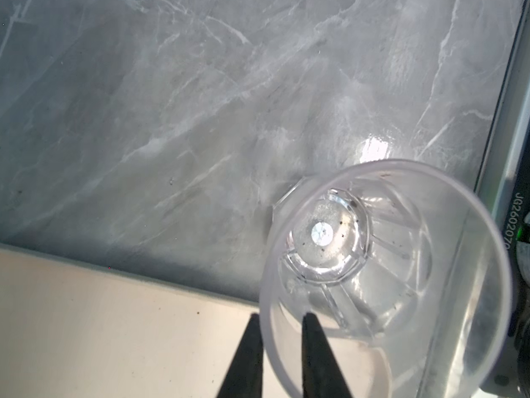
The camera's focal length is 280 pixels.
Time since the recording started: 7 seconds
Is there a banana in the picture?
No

What translation, sideways and vertical only, points the jaws at the spot @ 64,337? Tell me briefly.
About 4.8 inches left and 2.5 inches down.

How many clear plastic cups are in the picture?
One cup

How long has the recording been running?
The recording has been running for 7 seconds.

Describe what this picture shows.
A clear, see-through cup is seen from above near dark gripper tips, with a grey marbled surface and a cream-coloured surface behind it.

Compute the distance along the gripper's forward axis from the finger tips to the spot @ 64,337. Tell me briefly.
Close to 1.7 inches.

